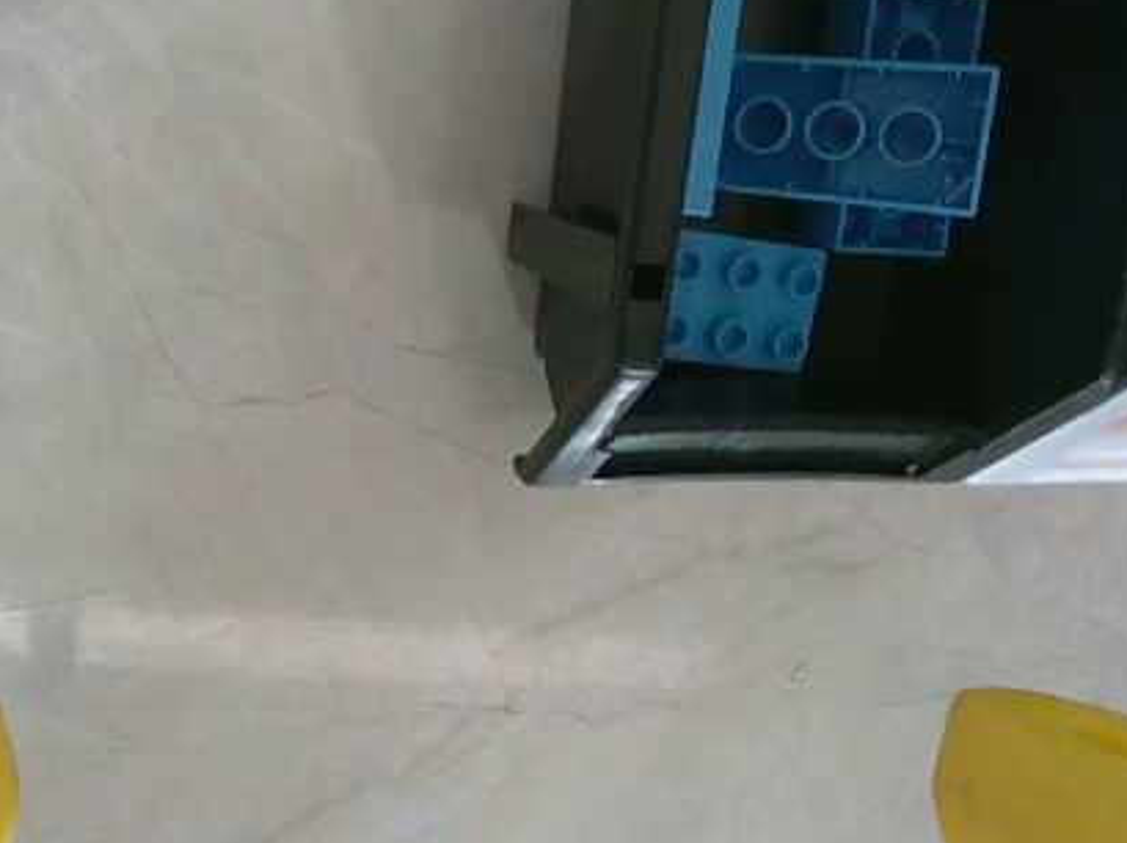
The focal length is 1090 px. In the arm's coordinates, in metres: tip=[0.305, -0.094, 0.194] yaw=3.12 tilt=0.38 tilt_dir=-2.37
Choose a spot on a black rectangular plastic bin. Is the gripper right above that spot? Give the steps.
Black rectangular plastic bin: pixel (621, 61)
Spot straight below the gripper: (270, 359)
Error right in the picture ≈ 0.065 m
Error up in the picture ≈ 0.066 m
Picture right, in the arm's axes = (cos(yaw), sin(yaw)) = (cos(3.12), sin(3.12)) = (-1.000, 0.022)
Picture up, in the arm's axes = (-sin(yaw), cos(yaw)) = (-0.022, -1.000)
Move = error right * picture right + error up * picture up = 0.065 * (-1.000, 0.022) + 0.066 * (-0.022, -1.000) = (-0.066, -0.065) m
Target = tip + move = (0.305, -0.094) + (-0.066, -0.065) = (0.239, -0.159) m
Distance to move = sqrt((-0.066)^2 + (-0.065)^2) = 0.093 m
Lined up (within 0.02 m)? 0.093 >= 0.02, so no
